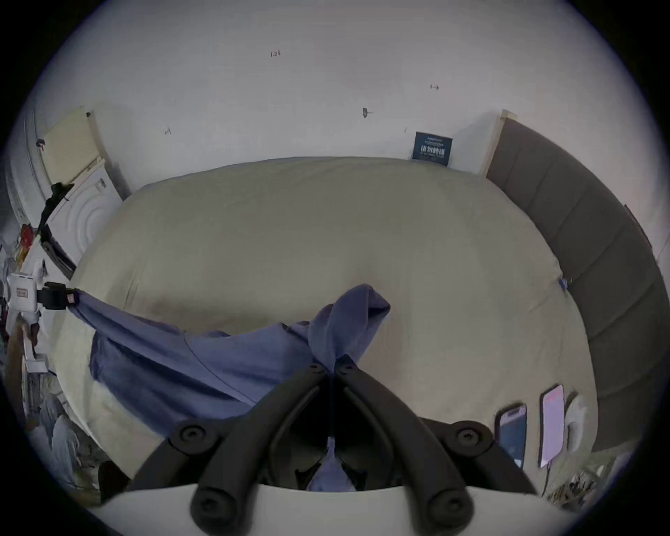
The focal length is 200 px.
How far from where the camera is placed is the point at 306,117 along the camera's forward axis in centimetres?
64.7

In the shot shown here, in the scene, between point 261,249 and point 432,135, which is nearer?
point 261,249

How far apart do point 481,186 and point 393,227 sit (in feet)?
1.629

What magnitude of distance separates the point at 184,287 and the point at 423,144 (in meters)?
0.975

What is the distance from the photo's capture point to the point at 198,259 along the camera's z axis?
38.8 centimetres

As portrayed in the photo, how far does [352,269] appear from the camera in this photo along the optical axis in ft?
1.175

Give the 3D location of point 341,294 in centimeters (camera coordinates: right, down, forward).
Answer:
(1.1, 4.3, 32.8)

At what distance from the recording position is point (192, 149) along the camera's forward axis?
0.712 meters

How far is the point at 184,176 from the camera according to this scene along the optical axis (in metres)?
0.778

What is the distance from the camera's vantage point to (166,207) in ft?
1.856

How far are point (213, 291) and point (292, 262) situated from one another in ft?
0.552

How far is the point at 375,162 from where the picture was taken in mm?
683

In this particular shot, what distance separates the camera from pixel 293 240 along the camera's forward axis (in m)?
0.410

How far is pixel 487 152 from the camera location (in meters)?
0.637

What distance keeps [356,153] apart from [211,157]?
706mm

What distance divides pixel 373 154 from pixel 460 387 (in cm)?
86.3

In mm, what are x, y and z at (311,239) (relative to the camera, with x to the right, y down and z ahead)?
(-50, -61, 411)

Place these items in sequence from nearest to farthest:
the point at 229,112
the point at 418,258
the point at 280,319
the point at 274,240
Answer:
1. the point at 280,319
2. the point at 418,258
3. the point at 274,240
4. the point at 229,112

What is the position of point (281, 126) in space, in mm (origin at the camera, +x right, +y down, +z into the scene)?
(-225, -596, 672)

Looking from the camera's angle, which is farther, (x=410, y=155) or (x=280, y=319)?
(x=410, y=155)

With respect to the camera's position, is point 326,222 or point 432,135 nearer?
point 326,222

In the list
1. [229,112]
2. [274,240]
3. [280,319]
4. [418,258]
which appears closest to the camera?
[280,319]

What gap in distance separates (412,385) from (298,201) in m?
0.484
